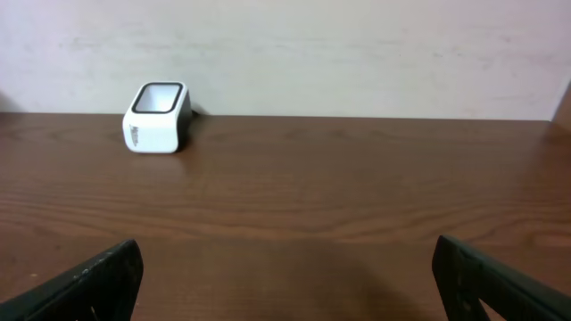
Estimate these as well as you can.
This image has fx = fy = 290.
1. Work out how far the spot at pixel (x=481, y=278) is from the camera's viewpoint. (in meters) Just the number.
0.074
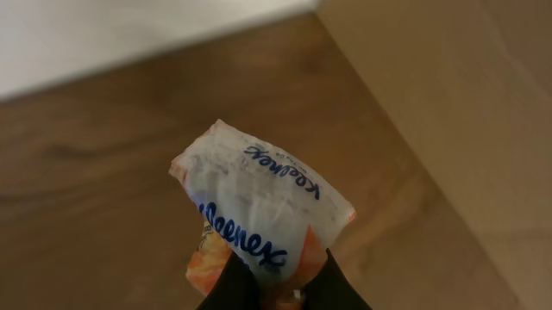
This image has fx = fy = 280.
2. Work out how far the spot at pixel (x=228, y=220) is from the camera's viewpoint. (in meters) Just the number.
0.078
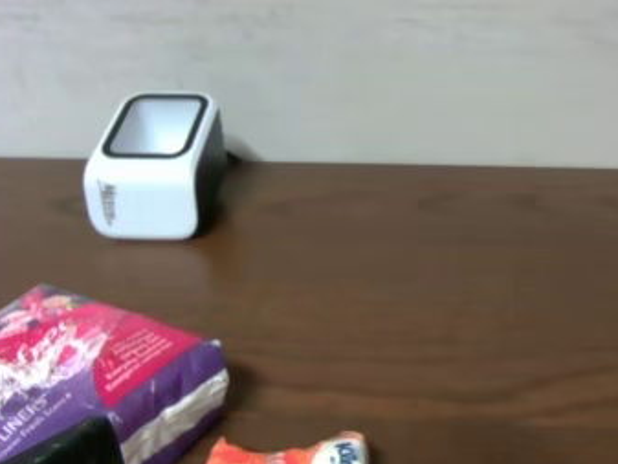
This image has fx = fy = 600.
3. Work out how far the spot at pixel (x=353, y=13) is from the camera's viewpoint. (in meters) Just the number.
0.540
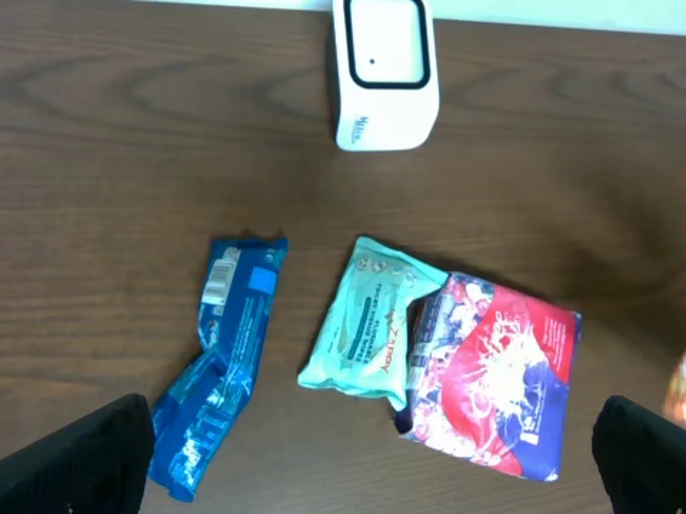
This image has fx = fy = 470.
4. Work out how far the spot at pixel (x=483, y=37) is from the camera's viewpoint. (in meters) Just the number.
0.513
